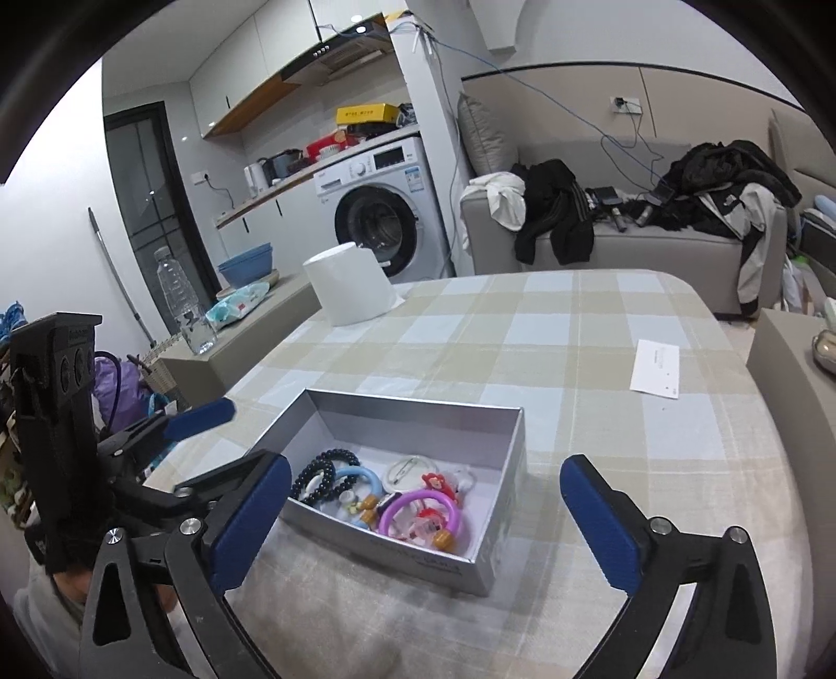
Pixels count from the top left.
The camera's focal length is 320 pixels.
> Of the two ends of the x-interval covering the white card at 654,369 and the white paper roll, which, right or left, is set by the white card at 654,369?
right
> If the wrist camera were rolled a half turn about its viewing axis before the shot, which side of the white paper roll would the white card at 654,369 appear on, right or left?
left
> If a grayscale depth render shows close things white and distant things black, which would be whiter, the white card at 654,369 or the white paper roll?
the white card
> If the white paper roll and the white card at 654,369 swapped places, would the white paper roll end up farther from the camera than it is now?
no
